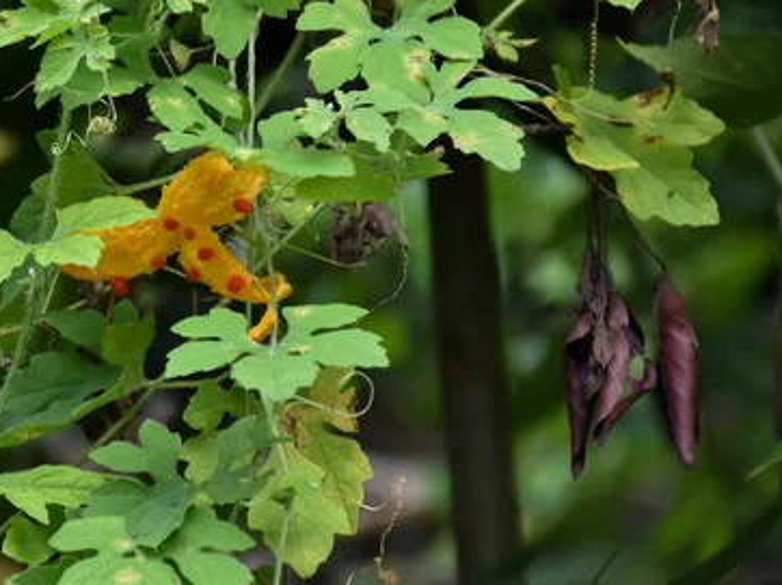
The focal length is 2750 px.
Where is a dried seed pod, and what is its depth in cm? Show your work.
Location: (679, 368)
Edge pixels: (666, 275), (690, 467)
Span in pixels = √((690 − 666)² + (467 − 275)²) = 193 px
True span ≈ 6.5 cm
Distance from the camera = focal length × true span ÷ span in pixels = 2750 × 6.5 ÷ 193 = 92.6 cm
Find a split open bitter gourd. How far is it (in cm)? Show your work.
Location: (193, 238)
Edge pixels: (63, 266), (281, 275)
Span in pixels = √((281 − 63)² + (275 − 266)²) = 218 px
True span ≈ 6.7 cm
Distance from the camera = focal length × true span ÷ span in pixels = 2750 × 6.7 ÷ 218 = 84.5 cm
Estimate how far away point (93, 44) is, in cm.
80.7
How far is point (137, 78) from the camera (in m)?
0.832
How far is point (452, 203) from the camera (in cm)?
113.7
